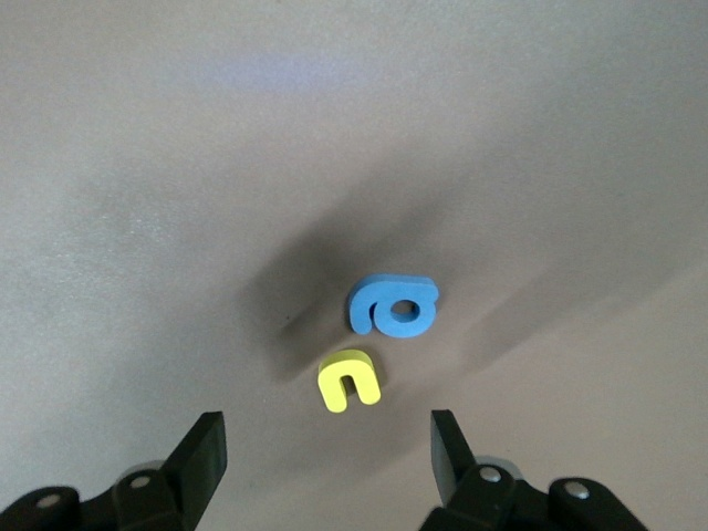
1. Am I, at my fingertips, closer than 12 millimeters to the small yellow letter? Return JSON.
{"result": false}
